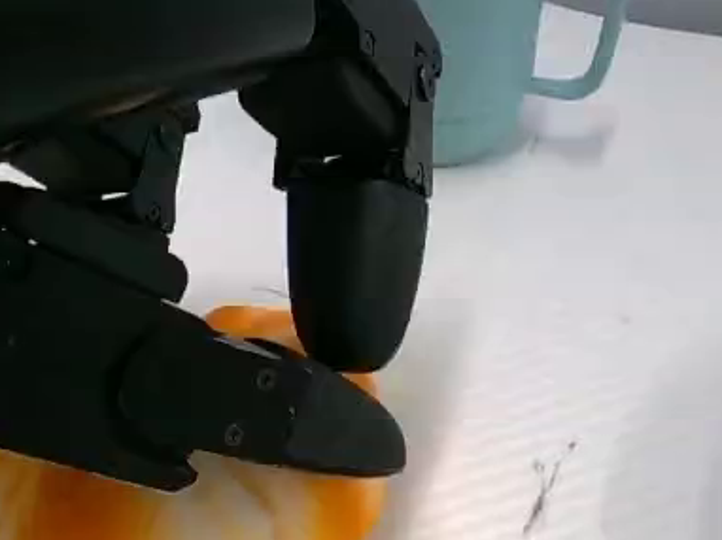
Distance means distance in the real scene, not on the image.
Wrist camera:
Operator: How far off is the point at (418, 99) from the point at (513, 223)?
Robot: About 5.2 inches.
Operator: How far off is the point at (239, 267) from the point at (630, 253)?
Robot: About 5.1 inches.
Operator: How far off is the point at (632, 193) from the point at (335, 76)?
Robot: About 7.4 inches.
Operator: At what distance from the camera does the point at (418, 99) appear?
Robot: About 5.6 inches.
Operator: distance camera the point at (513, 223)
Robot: About 10.4 inches.
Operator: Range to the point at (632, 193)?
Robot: About 11.0 inches.
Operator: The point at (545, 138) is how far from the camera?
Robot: About 12.3 inches.
